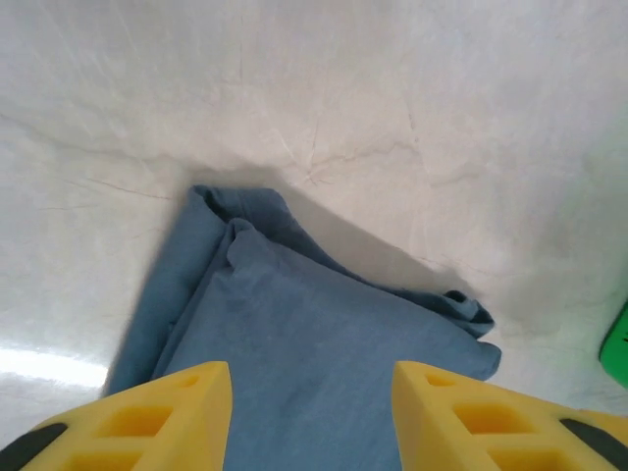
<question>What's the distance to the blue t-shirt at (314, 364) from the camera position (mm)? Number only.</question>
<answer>213</answer>
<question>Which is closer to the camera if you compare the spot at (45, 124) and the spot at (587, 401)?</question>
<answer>spot at (45, 124)</answer>
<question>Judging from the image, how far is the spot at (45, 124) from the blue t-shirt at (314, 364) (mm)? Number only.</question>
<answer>167</answer>
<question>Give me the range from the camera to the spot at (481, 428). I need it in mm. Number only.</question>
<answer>72</answer>
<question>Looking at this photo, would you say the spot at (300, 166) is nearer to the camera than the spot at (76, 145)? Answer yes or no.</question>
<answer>no</answer>
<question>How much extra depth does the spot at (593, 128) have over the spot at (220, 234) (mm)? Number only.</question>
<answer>122</answer>
